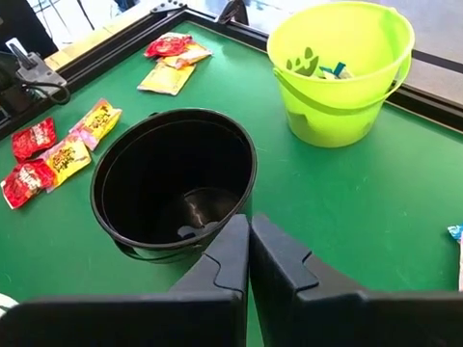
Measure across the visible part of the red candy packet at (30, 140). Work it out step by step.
Actual span ≈ 6.9 cm
Opposite edges: (13, 149), (54, 130)
Span in pixels = √((54 − 13)² + (149 − 130)²) = 45 px
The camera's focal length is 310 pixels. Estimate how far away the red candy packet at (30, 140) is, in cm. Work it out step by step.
Distance = focal length × actual span / span in pixels = 310 × 6.9 / 45 = 47.5 cm
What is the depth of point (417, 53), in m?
1.718
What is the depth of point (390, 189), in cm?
34.3
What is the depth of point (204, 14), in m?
0.627
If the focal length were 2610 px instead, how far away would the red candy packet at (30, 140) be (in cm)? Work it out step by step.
Distance = focal length × actual span / span in pixels = 2610 × 6.9 / 45 = 400.2 cm
